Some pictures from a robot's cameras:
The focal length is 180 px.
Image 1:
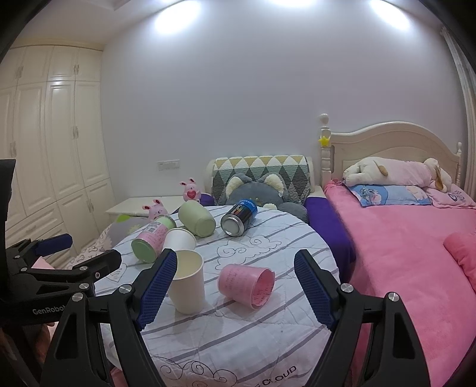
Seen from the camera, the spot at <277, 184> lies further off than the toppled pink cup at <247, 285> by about 84.0 centimetres.
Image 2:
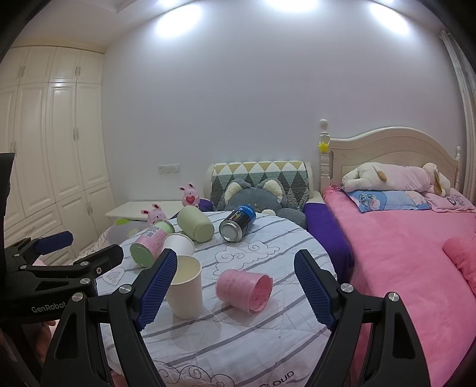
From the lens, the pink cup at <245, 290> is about 23.2 centimetres away.
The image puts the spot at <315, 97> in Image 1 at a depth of 103.8 centimetres.
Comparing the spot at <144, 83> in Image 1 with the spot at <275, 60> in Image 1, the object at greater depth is the spot at <144, 83> in Image 1.
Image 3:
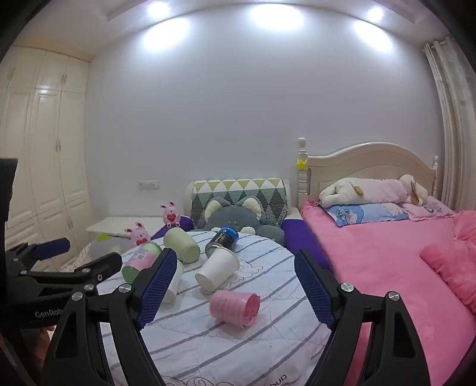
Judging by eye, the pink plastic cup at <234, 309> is 25.0 centimetres from the camera.
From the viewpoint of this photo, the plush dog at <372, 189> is 105.4 centimetres away.
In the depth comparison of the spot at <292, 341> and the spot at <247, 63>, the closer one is the spot at <292, 341>.
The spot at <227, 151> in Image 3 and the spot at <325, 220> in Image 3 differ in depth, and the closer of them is the spot at <325, 220> in Image 3.
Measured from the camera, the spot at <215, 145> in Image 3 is 133.5 centimetres away.
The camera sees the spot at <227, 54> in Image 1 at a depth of 104.8 centimetres.
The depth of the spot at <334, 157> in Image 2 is 114.1 centimetres.
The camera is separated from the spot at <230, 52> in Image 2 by 104.8 centimetres.
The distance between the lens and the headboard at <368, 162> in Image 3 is 115.7 centimetres.
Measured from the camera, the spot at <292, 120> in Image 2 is 115.4 centimetres away.
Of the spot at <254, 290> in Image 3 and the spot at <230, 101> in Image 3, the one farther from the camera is the spot at <230, 101> in Image 3.
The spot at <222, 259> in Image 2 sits 39.0 centimetres from the camera.
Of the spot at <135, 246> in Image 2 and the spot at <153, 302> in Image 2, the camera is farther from the spot at <135, 246> in Image 2.
